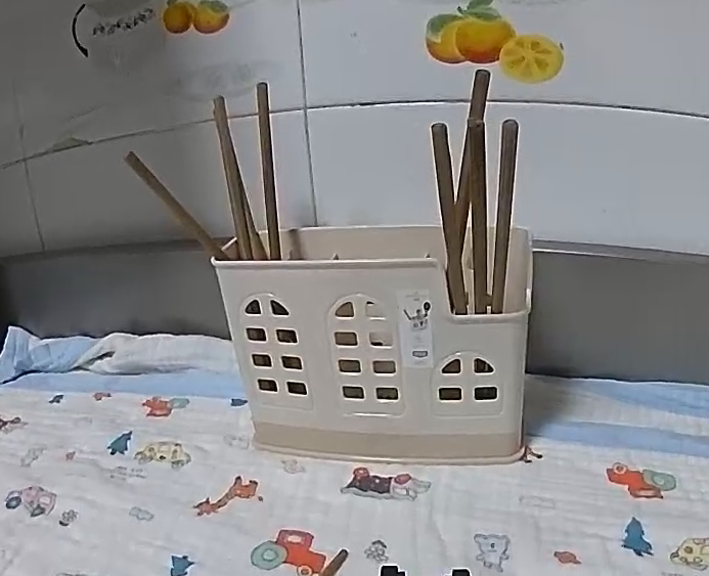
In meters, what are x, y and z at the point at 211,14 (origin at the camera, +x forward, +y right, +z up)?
(0.492, -0.123, 0.236)

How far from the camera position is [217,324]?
0.565 metres

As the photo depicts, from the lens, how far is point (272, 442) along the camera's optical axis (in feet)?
1.434

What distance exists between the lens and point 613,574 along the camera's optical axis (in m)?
0.288

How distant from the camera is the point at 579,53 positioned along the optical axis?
1.366 feet

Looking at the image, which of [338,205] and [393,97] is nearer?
[393,97]

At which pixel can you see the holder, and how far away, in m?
[367, 369], 0.389 m

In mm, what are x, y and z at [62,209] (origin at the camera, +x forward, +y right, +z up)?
(614, -305, 95)

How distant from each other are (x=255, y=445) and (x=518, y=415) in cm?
18.8

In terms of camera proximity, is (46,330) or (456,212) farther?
(46,330)

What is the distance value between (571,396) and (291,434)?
21.2 cm

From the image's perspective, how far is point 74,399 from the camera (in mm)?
544

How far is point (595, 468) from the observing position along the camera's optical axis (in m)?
0.380

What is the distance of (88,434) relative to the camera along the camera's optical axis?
1.588 feet

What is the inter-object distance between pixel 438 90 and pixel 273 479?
0.306m

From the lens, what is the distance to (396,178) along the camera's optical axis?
49.6 cm

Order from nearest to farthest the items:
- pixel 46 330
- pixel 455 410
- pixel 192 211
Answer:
pixel 455 410 < pixel 192 211 < pixel 46 330

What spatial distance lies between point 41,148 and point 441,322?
47.6 centimetres
